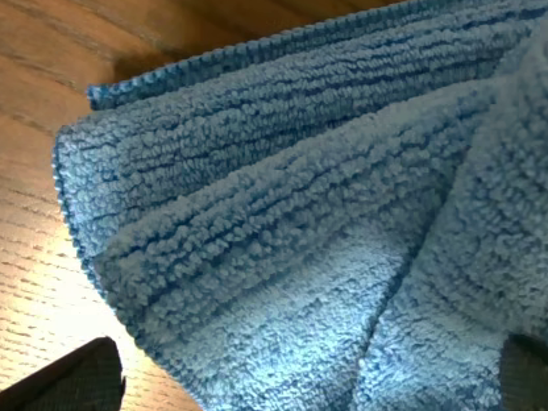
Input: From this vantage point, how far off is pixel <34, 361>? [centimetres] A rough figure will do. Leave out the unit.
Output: 15
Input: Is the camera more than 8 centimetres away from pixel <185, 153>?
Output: yes
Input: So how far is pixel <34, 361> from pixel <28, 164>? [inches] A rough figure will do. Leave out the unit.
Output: 3
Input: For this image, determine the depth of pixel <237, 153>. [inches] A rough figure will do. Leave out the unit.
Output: 4
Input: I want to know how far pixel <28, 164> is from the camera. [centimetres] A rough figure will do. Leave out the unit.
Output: 13
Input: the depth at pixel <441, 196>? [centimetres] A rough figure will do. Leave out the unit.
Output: 10
